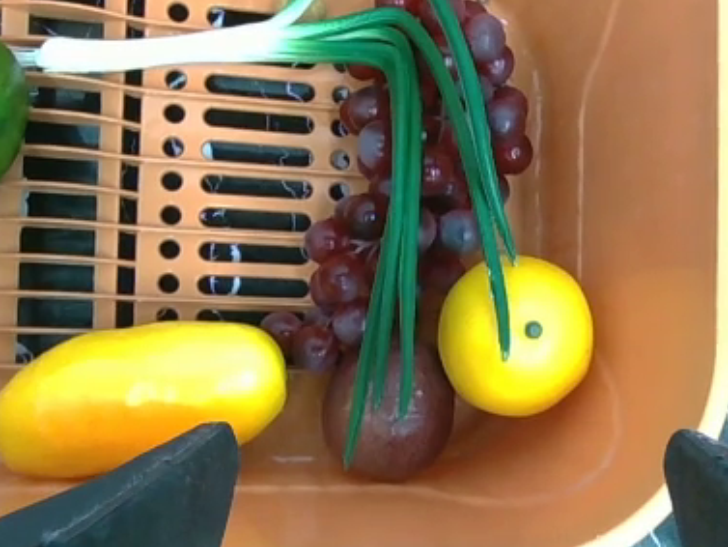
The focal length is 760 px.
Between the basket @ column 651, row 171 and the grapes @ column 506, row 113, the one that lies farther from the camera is the grapes.
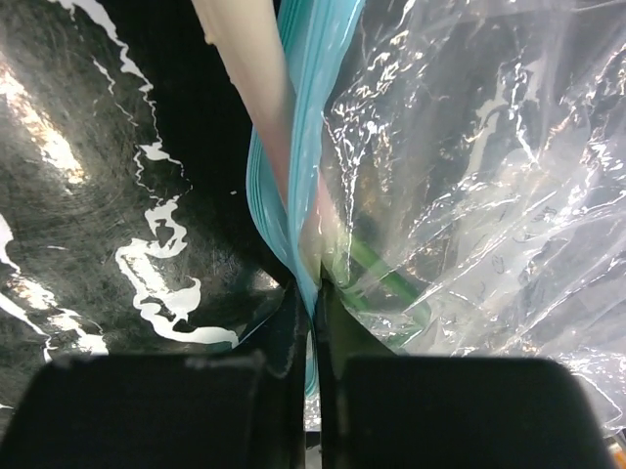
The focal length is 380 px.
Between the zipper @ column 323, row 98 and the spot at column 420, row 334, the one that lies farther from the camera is the spot at column 420, row 334.
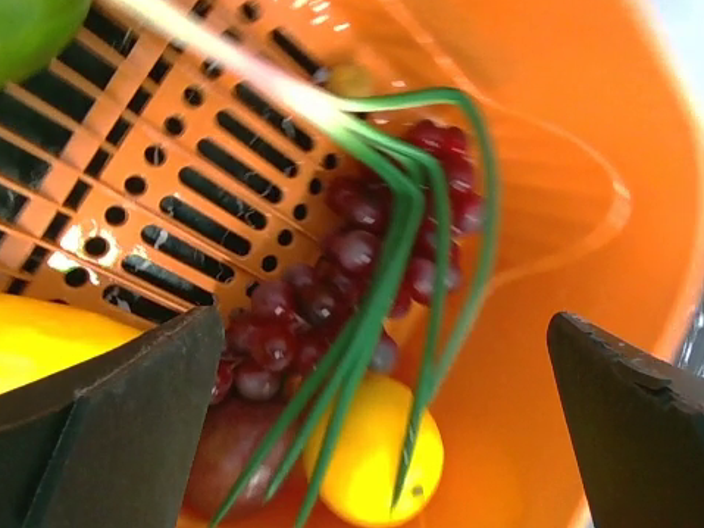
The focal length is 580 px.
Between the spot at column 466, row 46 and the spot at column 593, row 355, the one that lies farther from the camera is the spot at column 466, row 46.
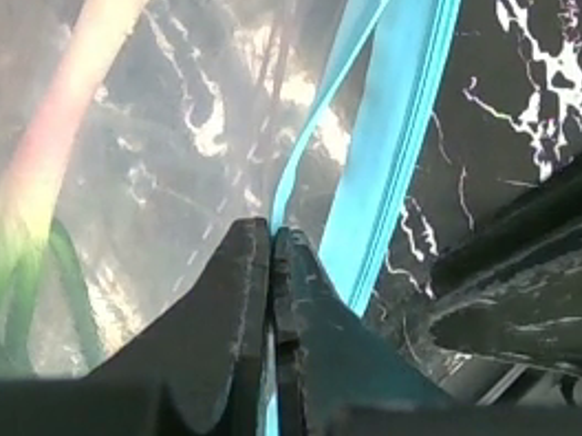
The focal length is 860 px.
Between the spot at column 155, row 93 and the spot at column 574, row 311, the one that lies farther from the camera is the spot at column 155, row 93.
